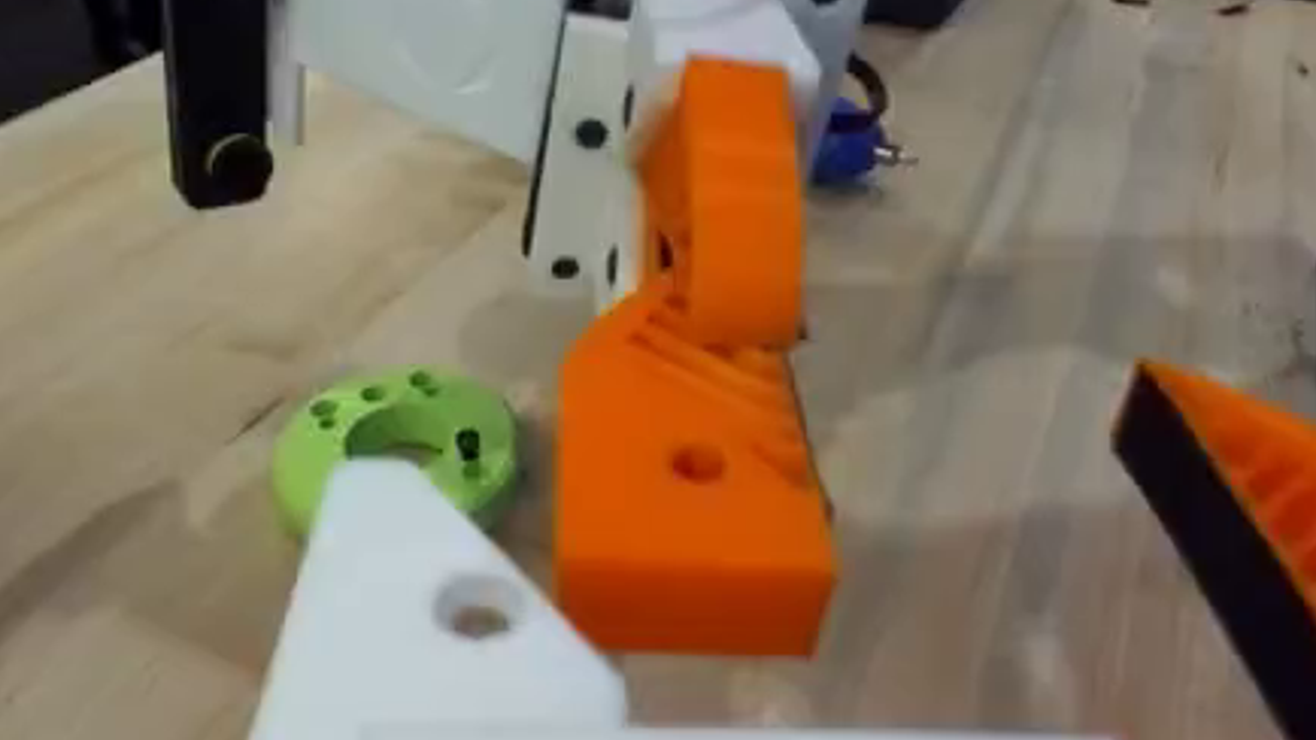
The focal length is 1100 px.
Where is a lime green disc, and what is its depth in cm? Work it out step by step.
Position in the image: (419, 417)
Opposite edges: (273, 454), (512, 446)
Span in pixels = √((512 − 273)² + (454 − 446)²) = 239 px
Actual span ≈ 8.6 cm
Depth = focal length × actual span ÷ span in pixels = 1100 × 8.6 ÷ 239 = 39.6 cm
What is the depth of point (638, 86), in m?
0.22
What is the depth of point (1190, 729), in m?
0.33
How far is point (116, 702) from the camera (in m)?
0.34
